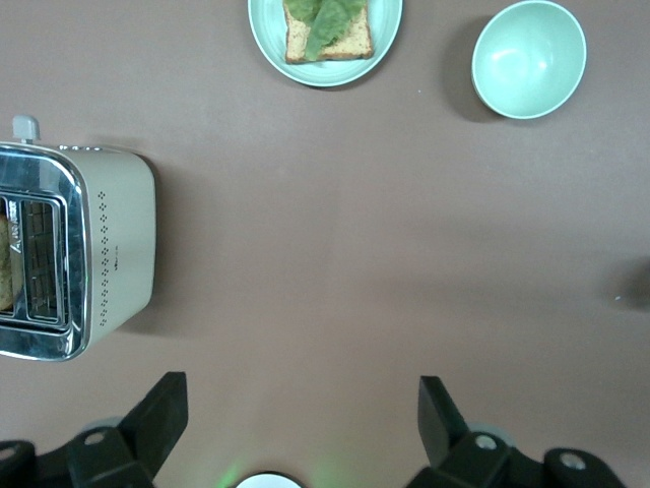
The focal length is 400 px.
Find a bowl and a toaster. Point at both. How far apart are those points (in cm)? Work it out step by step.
Bowl: at (529, 60), depth ≈ 51.0 cm
Toaster: at (77, 203), depth ≈ 41.6 cm
Difference across the image ≈ 56.6 cm
Depth difference = 51.0 - 41.6 = 9.4 cm
Distance = √(difference across the image² + depth difference²) = √(56.6² + 9.4²) = 57.4 cm
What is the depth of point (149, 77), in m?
0.556
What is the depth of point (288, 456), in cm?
68.1
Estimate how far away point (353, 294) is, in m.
0.610
